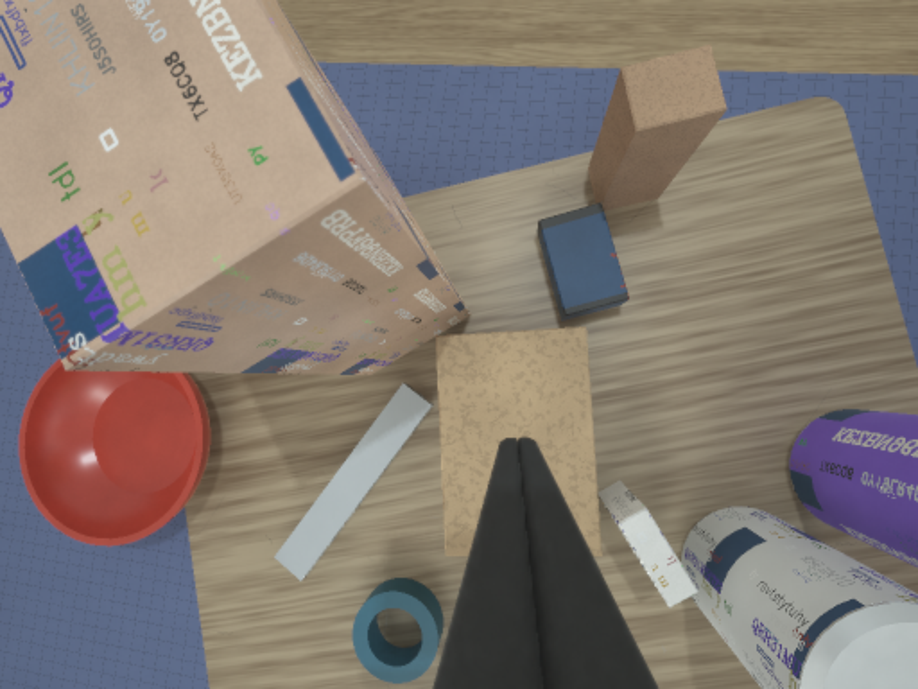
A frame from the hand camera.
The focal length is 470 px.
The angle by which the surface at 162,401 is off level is 0°.
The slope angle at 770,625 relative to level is 90°.
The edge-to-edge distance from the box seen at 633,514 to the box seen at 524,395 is 5 millimeters.
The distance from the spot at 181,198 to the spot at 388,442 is 210 millimeters.
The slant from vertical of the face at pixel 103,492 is 52°.
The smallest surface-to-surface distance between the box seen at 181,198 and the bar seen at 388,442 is 16 millimeters.
